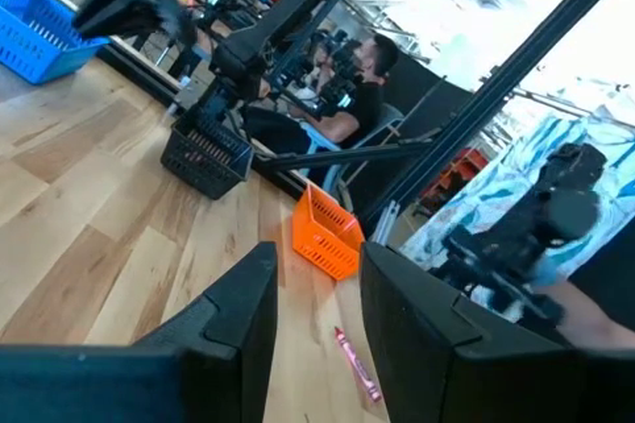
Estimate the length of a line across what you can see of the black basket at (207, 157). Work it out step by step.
Physical span ≈ 10.6 cm
Opposite edges: (172, 132), (244, 179)
Span in the image = √((244 - 172)² + (179 - 132)²) = 86 px
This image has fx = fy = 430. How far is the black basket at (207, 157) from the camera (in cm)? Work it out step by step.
Depth = focal length × physical span / span in the image = 430 × 10.6 / 86 = 53.0 cm
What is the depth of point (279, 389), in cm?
36.5
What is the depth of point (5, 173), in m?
0.344
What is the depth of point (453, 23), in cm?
399.2
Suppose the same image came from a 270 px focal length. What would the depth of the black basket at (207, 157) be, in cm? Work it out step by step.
Depth = focal length × physical span / span in the image = 270 × 10.6 / 86 = 33.3 cm
